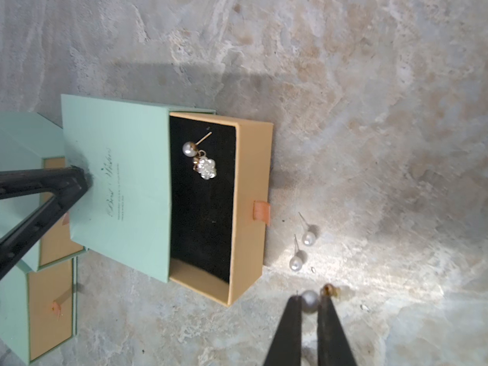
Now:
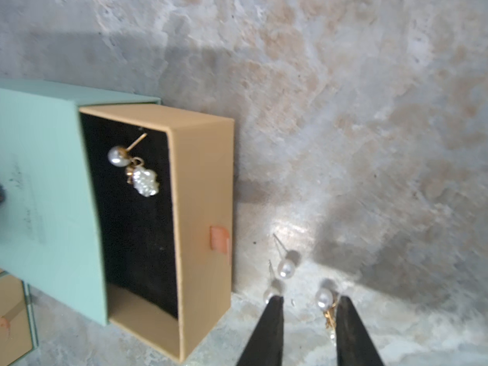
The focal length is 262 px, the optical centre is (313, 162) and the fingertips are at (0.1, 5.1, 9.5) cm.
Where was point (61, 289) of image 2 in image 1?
[131, 256]
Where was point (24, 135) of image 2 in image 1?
[121, 134]
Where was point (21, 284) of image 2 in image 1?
[72, 272]
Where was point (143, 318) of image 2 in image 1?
[195, 277]
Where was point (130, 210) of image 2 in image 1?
[190, 192]
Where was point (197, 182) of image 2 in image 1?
[250, 165]
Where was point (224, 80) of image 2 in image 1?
[266, 96]
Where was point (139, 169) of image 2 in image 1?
[203, 158]
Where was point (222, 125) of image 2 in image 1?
[267, 126]
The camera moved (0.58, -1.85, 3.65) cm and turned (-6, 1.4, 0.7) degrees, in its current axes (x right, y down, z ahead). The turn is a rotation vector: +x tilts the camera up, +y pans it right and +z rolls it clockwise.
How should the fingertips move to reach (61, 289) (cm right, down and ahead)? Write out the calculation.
In image 1: (131, 256)
Lens distortion: small
With the camera's turn undone = (131, 256) rotated by (6, -1.4, -0.7) degrees = (128, 230)
Parallax in x = 128 - 61 = 67 px
Pixels from centre = 128 - 313 = -185 px
Depth = (focal length × move right - pixels from centre × move ahead) / parallax = (262 × 0.58 - (-185) × 3.65) / 67 = (151.96 - (-675.25)) / 67 = 827.21 / 67 = 12.3 cm
Right of the camera ≈ -11.8 cm
Down from the camera ≈ 5.6 cm
From the fingertips = (right, down, depth) - fingertips = (-11.8, 5.6, 12.3) - (0.1, 5.1, 9.5) = (-11.9, 0.5, 2.8) cm
Would the fingertips close on that exact spot? no
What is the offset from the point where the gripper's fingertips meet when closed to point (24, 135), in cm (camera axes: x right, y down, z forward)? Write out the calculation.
In image 1: (121, 134)
Lens distortion: small
With the camera's turn undone = (121, 134) rotated by (6, -1.4, -0.7) degrees = (107, 108)
Parallax in x = 107 - 24 = 83 px
Pixels from centre = 107 - 313 = -206 px
Depth = (focal length × move right - pixels from centre × move ahead) / parallax = (262 × 0.58 - (-206) × 3.65) / 83 = (151.96 - (-751.9)) / 83 = 903.86 / 83 = 10.9 cm
Right of the camera = (x - centre x) × depth / focal length = (24 - 313) × 10.9 / 262 = -12.0 cm
Down from the camera = (y - centre y) × depth / focal length = (135 - 162) × 10.9 / 262 = -1.1 cm
From the fingertips = (right, down, depth) - fingertips = (-12.0, -1.1, 10.9) - (0.1, 5.1, 9.5) = (-12.1, -6.2, 1.4) cm
Would the fingertips close on that exact spot? no
